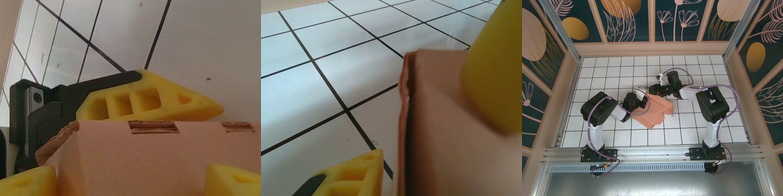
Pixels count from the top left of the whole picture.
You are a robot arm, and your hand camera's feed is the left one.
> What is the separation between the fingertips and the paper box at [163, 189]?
1 centimeter in a straight line.
